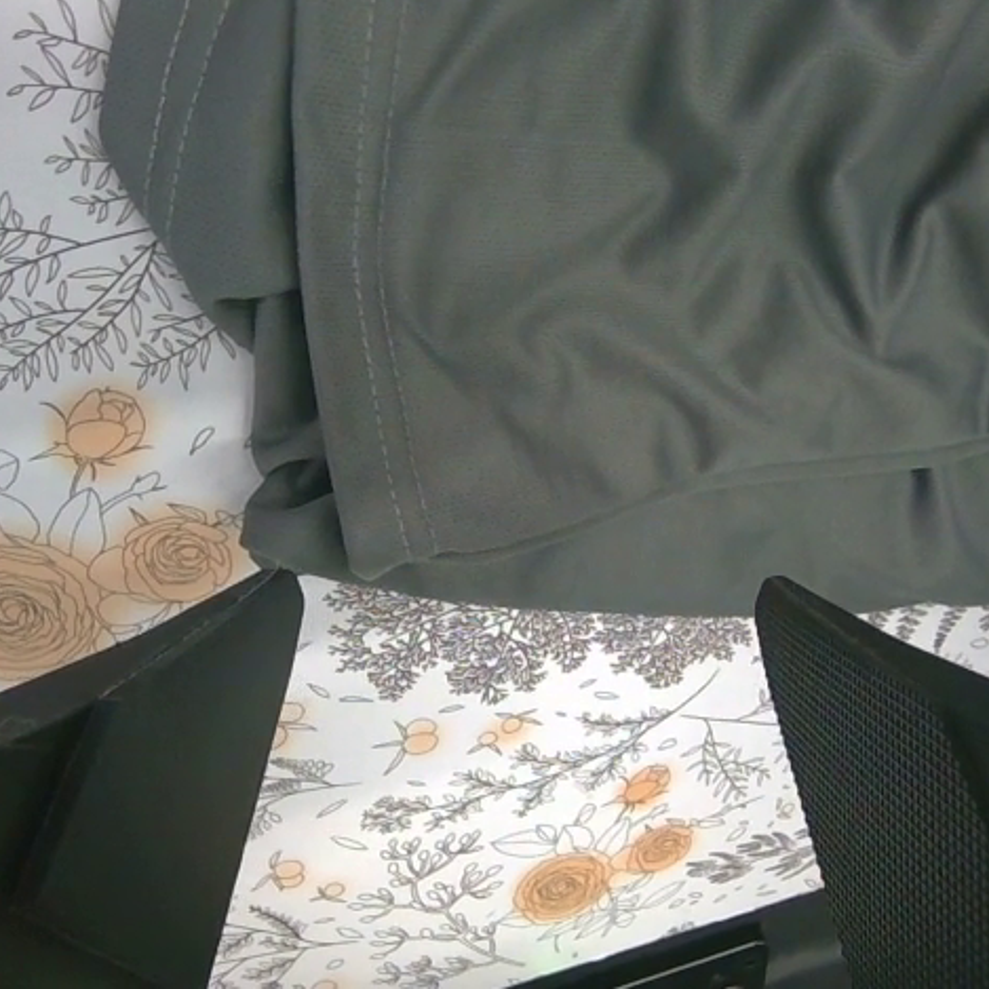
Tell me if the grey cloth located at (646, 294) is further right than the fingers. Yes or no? yes
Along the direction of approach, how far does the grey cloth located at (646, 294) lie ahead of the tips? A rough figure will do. About 9 centimeters along the axis.
